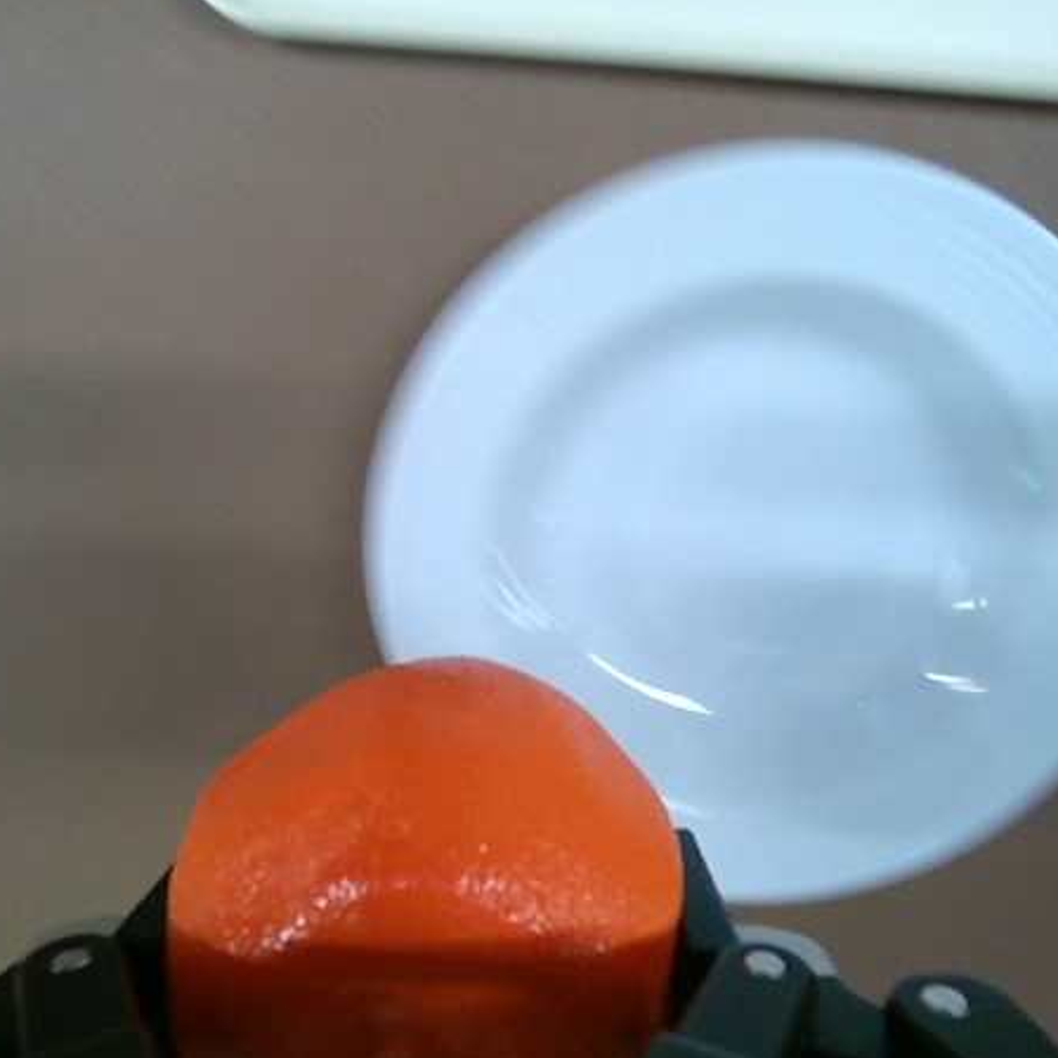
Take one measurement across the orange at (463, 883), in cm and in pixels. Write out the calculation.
True size ≈ 6.6 cm
Edges: (171, 883), (681, 883)
Apparent size = 681 - 171 = 510 px
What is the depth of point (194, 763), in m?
0.321
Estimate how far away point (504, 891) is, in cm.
10.9
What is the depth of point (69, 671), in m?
0.314
